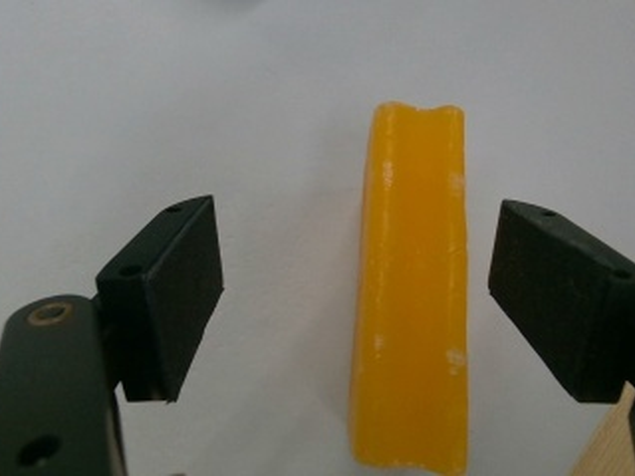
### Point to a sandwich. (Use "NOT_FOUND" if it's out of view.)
NOT_FOUND

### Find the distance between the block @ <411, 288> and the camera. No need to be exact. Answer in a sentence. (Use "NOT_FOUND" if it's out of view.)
I'd say 125 mm.

